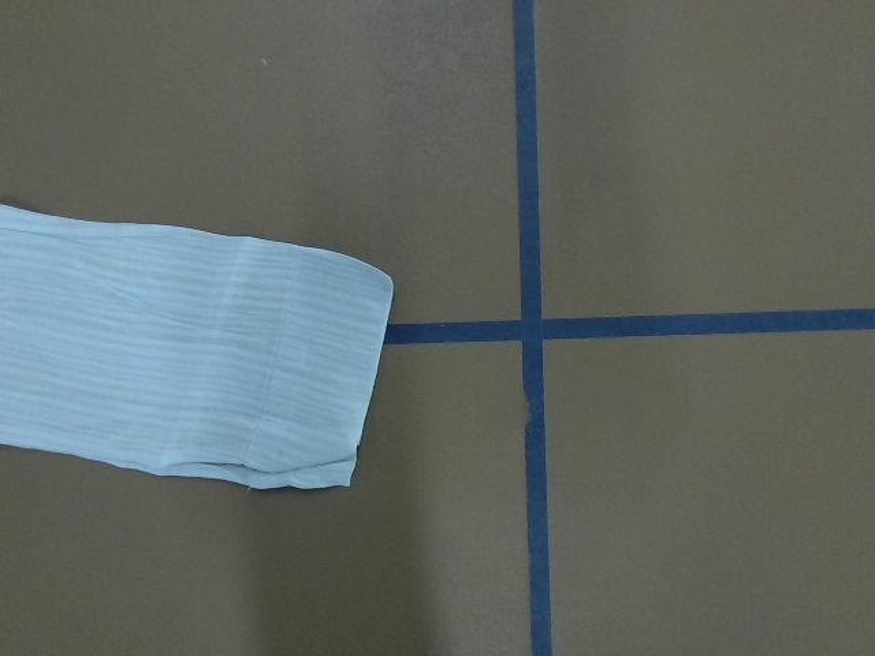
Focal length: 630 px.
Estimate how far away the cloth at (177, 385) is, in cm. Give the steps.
Actual span ≈ 12.3 cm
Opposite edges: (165, 475), (198, 231)
Apparent span = √((198 - 165)² + (475 - 231)²) = 246 px
Distance from the camera = focal length × actual span / apparent span = 630 × 12.3 / 246 = 31.5 cm
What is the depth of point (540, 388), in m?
0.310
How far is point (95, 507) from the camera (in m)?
0.318
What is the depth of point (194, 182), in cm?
31.8
